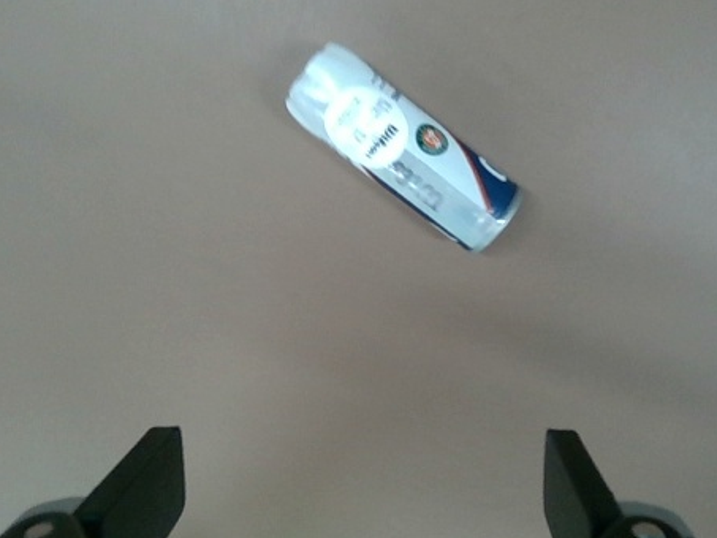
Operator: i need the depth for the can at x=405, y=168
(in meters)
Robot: Depth: 0.51 meters.
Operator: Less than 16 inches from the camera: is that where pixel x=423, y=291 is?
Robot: Nope
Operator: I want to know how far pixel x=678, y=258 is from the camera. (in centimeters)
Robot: Somewhere near 59 centimeters.
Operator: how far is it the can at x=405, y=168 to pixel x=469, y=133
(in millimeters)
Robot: 96 millimeters or so.
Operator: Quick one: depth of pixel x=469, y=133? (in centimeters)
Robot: It's 57 centimeters away.
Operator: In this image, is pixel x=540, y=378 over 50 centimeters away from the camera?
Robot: Yep
